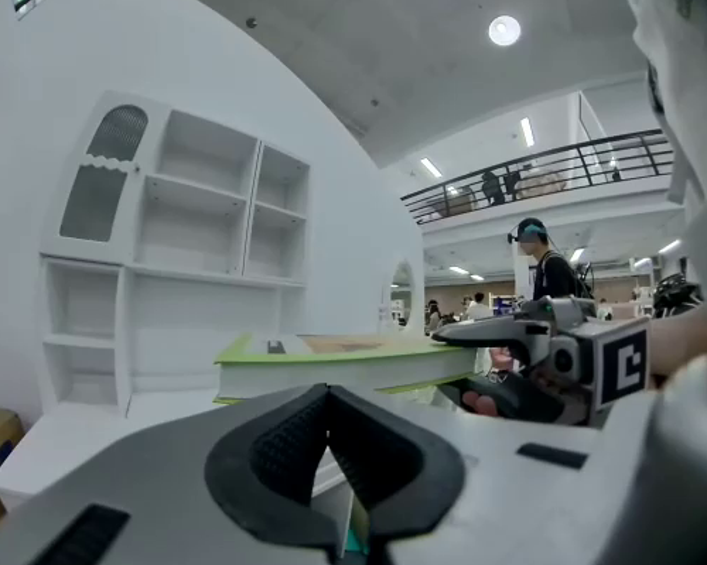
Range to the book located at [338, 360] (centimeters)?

14.6 centimeters.

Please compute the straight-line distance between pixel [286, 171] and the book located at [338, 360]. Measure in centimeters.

116.2 centimeters.

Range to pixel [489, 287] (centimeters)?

580.3 centimeters.

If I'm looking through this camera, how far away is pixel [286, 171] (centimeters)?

103.9 centimeters.

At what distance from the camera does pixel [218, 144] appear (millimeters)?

772 millimeters.

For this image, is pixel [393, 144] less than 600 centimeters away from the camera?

Yes.

